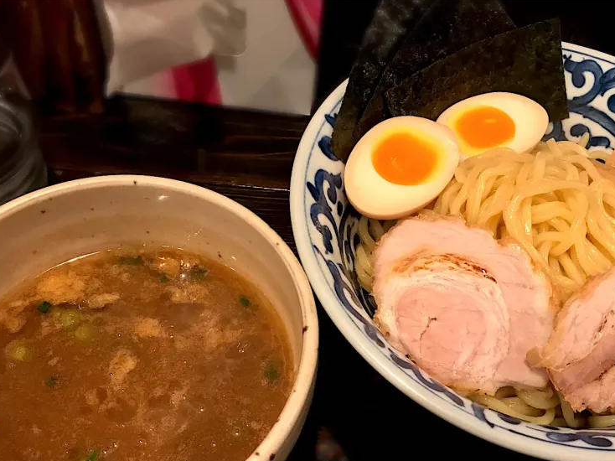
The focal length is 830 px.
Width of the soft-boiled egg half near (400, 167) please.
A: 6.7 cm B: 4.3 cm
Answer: B
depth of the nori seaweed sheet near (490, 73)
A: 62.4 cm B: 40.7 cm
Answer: B
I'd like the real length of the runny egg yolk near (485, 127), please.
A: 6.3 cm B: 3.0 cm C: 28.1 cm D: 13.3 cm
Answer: B
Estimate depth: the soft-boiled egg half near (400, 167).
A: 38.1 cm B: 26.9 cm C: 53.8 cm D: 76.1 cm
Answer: A
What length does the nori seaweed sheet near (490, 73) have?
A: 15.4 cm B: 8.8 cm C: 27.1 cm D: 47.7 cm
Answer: B
